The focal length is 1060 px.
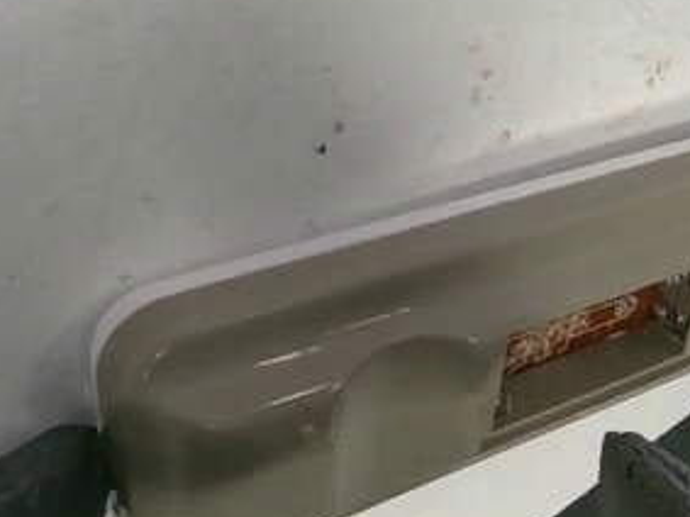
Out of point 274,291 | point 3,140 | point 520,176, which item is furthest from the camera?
point 520,176

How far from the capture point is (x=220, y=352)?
0.451 ft

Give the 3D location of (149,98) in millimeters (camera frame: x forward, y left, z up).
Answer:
(131, 23, 19)

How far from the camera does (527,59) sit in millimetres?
163

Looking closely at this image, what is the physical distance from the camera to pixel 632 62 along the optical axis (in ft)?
0.581

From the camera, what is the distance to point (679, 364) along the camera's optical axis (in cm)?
19.4

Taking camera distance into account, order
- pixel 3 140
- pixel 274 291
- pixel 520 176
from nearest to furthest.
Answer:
1. pixel 3 140
2. pixel 274 291
3. pixel 520 176

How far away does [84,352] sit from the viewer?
0.473 ft

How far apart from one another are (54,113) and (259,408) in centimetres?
4.6

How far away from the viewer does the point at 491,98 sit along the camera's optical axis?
16.3 cm

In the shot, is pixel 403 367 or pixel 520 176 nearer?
pixel 403 367

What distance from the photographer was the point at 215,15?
13.0 cm

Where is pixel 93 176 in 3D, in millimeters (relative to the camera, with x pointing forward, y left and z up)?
(132, 31, 10)

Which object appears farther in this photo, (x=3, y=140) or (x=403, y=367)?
(x=403, y=367)

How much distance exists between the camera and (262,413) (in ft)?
0.462

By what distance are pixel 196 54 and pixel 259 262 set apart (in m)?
0.032

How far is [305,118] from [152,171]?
0.023 meters

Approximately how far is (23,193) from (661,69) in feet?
0.364

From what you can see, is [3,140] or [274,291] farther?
[274,291]

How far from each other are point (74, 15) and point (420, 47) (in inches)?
1.99

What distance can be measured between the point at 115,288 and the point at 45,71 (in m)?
0.032

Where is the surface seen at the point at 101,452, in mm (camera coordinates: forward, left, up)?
(148, 34, -27)

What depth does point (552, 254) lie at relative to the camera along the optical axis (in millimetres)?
160
